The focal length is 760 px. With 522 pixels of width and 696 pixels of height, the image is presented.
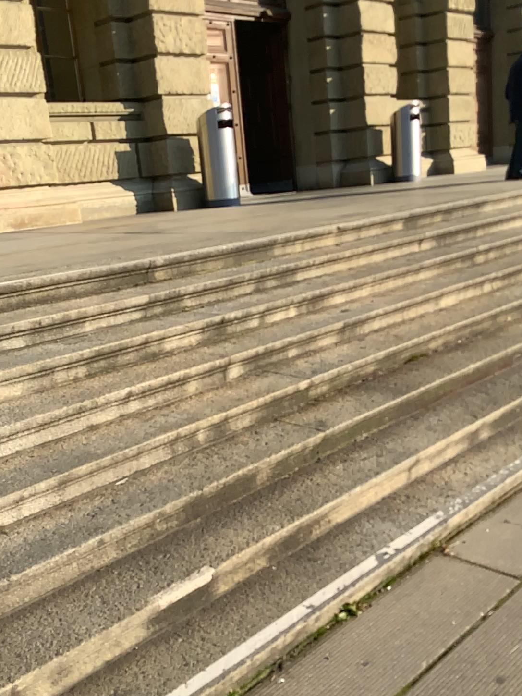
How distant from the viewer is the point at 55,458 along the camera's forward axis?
9.85 feet

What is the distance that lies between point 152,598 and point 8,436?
1006 mm

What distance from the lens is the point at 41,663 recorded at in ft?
7.11

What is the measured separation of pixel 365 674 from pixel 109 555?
95cm

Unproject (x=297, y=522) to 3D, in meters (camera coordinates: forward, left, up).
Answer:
(2.96, -0.14, -0.69)

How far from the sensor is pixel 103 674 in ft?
7.48

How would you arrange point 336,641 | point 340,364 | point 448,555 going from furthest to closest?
1. point 340,364
2. point 448,555
3. point 336,641

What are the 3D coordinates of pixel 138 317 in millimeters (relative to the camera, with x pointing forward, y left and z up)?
(4146, 668, 165)

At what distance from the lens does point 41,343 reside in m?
3.68

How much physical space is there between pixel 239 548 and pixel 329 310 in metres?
2.30

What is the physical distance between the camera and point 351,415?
3708 millimetres

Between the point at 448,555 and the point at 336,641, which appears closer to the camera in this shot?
the point at 336,641

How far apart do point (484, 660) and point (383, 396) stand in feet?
5.57

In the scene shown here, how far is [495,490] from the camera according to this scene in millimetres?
3362

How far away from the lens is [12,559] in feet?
8.33

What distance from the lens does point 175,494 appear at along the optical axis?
298cm

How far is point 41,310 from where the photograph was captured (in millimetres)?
3968

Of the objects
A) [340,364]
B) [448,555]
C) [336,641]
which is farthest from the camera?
[340,364]

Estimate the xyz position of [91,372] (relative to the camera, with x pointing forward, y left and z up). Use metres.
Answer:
(3.56, 0.79, -0.11)

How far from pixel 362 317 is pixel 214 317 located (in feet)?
3.26

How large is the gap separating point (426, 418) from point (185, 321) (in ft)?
4.63

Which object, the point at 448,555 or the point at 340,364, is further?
the point at 340,364
